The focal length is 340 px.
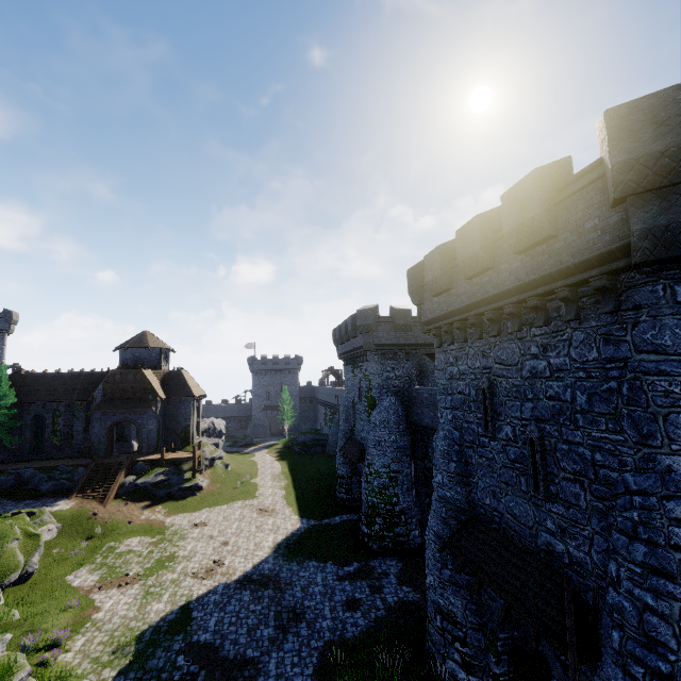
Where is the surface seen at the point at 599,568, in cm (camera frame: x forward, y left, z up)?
(816, -621, -547)

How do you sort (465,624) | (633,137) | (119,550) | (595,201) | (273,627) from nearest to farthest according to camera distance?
1. (633,137)
2. (595,201)
3. (465,624)
4. (273,627)
5. (119,550)

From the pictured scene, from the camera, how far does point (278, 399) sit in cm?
7388

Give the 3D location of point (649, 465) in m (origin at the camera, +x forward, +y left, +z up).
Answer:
(7.05, -6.40, -2.59)

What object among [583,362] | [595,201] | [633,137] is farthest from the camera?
[583,362]

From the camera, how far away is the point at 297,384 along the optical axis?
7512 cm

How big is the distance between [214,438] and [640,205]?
46.7 meters

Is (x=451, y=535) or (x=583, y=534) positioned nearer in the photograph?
(x=583, y=534)

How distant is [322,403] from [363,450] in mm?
41687

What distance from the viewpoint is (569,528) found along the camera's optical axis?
8961 mm

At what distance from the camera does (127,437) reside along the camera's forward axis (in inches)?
1699

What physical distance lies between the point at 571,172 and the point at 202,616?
2339 centimetres

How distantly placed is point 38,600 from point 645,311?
29.0m

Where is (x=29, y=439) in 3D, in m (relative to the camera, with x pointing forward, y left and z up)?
(36.62, 33.48, -10.70)

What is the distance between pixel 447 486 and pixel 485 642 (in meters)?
5.30

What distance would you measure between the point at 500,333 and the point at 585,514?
553cm

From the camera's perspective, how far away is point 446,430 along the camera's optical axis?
579 inches

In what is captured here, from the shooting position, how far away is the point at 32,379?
125 feet

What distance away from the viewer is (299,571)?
68.6 feet

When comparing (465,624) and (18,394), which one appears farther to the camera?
(18,394)

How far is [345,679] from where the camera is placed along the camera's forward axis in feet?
43.7

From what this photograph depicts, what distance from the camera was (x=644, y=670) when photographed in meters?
6.58

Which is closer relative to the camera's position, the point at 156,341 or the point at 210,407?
the point at 156,341
